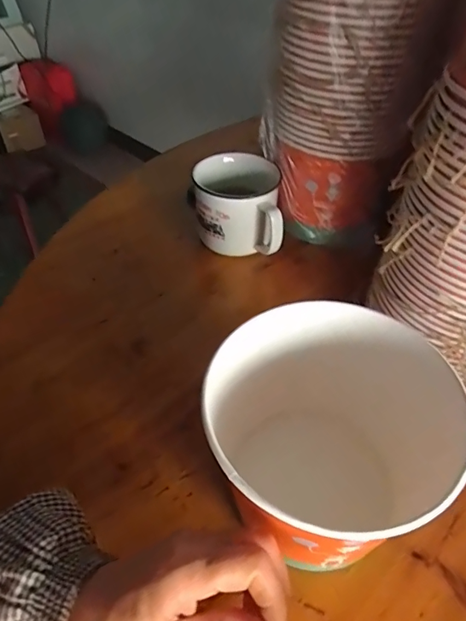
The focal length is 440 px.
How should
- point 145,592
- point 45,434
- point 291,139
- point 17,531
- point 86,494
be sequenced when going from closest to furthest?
1. point 145,592
2. point 17,531
3. point 86,494
4. point 45,434
5. point 291,139

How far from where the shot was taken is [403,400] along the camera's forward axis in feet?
1.114

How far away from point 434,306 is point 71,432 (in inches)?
13.50

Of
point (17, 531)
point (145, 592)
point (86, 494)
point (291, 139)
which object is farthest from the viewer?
point (291, 139)

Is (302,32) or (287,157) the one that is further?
(287,157)

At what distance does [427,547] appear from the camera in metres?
0.335

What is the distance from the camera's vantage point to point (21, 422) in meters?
0.415

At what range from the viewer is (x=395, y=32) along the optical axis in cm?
39.0

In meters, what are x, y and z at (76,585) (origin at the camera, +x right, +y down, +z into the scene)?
(-0.086, 0.151, 0.240)

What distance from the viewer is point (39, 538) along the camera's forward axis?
0.854 feet

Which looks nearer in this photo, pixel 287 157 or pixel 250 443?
pixel 250 443

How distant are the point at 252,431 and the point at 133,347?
0.160 meters

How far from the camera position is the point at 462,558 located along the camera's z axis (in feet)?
1.086

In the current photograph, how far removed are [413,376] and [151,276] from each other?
13.14 inches

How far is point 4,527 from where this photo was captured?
0.888ft

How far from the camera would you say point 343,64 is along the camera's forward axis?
0.409 metres

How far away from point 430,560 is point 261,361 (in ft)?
0.642

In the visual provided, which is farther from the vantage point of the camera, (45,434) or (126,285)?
(126,285)

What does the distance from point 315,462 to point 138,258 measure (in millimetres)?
333

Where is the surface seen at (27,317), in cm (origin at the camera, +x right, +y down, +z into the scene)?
(-23.4, 0.8, 49.9)

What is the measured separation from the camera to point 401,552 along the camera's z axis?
1.083ft

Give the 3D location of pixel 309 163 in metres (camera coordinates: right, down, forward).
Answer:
(0.088, -0.168, 0.500)
